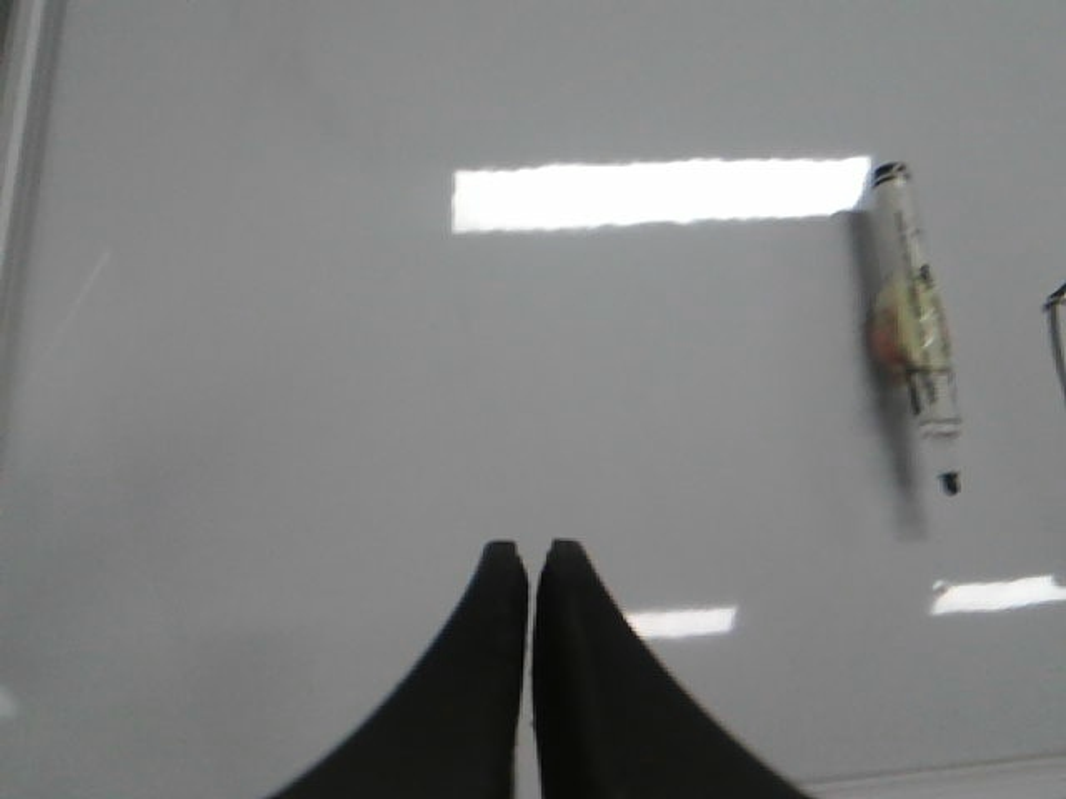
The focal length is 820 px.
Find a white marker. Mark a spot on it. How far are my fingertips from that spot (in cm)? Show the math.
Where the fingertips would meet: pixel (531, 599), depth ≈ 11.6 cm
White marker: pixel (908, 325), depth ≈ 30.7 cm
Forward = object depth - fingertip depth = 30.7 - 11.6 = 19.1 cm
Right of the fingertips ≈ 13.9 cm
Down from the fingertips ≈ -4.8 cm
Distance = √(forward² + right² + down²) = √(19.1² + 13.9² + (-4.8)²) = 24.1 cm
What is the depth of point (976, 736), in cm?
28.4
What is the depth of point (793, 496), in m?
0.301
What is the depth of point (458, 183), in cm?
32.0
